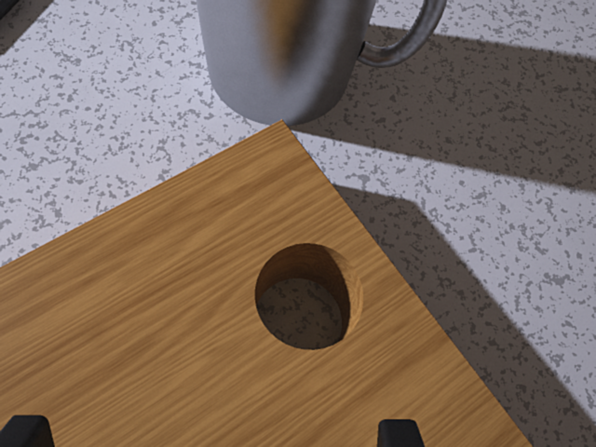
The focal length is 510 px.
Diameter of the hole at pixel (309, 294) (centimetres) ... 4.0
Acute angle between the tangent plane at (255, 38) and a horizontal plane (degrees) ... 89
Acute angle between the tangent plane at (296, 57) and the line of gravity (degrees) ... 1
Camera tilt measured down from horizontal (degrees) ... 67
